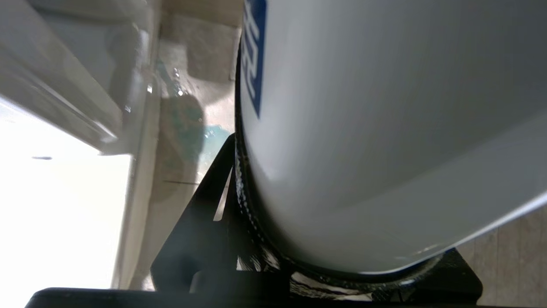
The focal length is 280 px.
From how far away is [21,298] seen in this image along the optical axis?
19.5 cm

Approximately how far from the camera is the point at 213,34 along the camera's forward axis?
667mm

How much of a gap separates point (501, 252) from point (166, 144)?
979 mm

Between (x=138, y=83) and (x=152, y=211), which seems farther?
(x=152, y=211)

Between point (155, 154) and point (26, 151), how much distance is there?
0.43 meters

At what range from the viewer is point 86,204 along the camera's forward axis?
0.20 meters

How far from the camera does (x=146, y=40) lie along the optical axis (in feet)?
0.67

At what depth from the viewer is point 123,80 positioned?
0.19m

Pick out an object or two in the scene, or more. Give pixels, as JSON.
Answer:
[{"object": "bottle", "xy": [386, 128]}]

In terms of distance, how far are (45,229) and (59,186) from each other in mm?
31

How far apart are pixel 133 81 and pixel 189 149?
44.6 centimetres

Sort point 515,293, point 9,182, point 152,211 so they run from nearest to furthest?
1. point 9,182
2. point 152,211
3. point 515,293

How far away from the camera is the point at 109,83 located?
18.9cm

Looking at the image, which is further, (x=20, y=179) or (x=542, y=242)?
(x=542, y=242)

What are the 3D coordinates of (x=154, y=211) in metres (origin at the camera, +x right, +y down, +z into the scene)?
(-0.260, 0.125, 0.604)

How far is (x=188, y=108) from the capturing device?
0.64 meters

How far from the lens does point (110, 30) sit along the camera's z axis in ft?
0.62

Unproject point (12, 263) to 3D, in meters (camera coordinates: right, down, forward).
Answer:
(-0.179, 0.075, 0.189)
